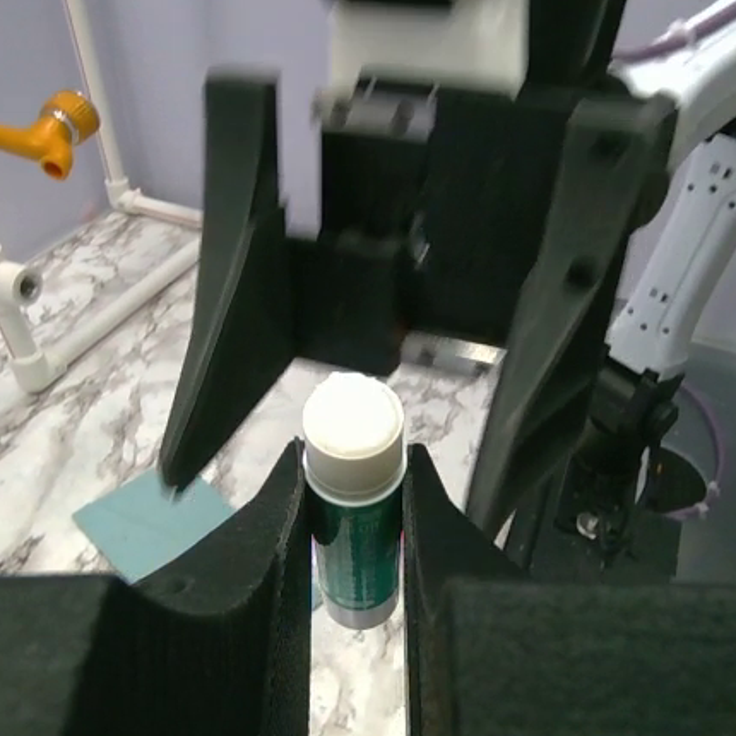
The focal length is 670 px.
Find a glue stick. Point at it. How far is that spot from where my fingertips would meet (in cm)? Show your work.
Where the fingertips would meet: pixel (362, 458), depth ~ 14.9 cm
Glue stick: pixel (355, 420), depth ~ 11.4 cm
Ahead = object depth - fingertip depth = 11.4 - 14.9 = -3.5 cm
Right of the fingertips ~ 0.0 cm
Down from the fingertips ~ -1.1 cm
Distance = sqrt(ahead**2 + right**2 + down**2) = sqrt((-3.5)**2 + 0.0**2 + (-1.1)**2) = 3.7 cm
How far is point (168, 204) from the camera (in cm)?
100.3
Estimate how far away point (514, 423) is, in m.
0.166
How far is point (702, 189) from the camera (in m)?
0.486
